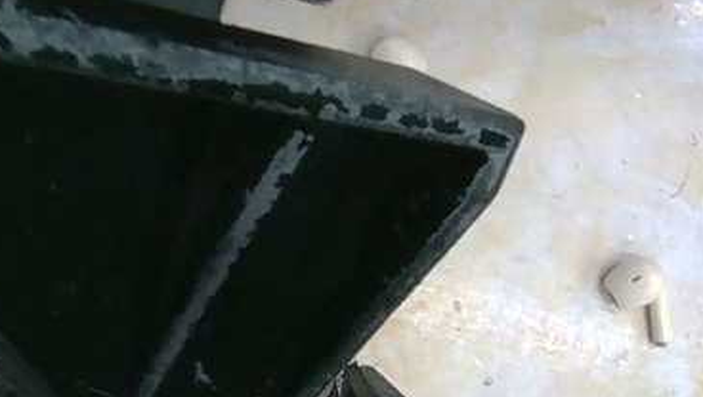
Find the depth of the point at (224,363).
About 10.0 cm
How far does the point at (71,62) sit from the point at (616,180)?
About 25.9 cm
Depth reading at the point at (480,144)?
About 8.7 cm
